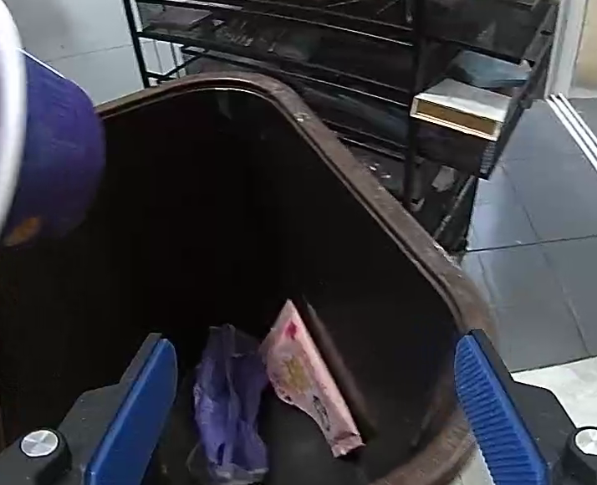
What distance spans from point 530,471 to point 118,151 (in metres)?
0.331

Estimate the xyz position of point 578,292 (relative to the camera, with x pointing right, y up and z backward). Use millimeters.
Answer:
(571, -109, -942)

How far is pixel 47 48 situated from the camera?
4.110 feet

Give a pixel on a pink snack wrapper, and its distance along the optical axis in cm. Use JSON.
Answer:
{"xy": [312, 384], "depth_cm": 40.1}

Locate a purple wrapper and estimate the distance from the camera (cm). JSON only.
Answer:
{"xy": [232, 409], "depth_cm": 43.4}

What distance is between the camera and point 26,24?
1196mm

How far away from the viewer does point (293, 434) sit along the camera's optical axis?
43.1 centimetres

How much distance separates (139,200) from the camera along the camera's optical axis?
372mm

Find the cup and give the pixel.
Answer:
(59, 146)

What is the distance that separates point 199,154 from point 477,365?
30.2 centimetres

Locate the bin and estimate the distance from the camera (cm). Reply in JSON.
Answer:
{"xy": [224, 275], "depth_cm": 45.0}

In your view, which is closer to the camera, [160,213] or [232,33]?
[160,213]

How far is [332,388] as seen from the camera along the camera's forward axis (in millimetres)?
384

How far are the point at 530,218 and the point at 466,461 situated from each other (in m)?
1.062

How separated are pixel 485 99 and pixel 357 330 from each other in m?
0.350

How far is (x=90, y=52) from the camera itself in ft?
4.201

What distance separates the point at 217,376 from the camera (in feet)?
1.480

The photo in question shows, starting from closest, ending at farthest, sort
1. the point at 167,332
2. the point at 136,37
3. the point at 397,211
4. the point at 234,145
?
the point at 397,211, the point at 234,145, the point at 167,332, the point at 136,37

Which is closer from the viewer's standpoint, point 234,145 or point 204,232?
point 234,145

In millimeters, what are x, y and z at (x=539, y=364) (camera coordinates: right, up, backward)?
(434, -226, -844)

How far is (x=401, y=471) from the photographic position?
0.150 meters
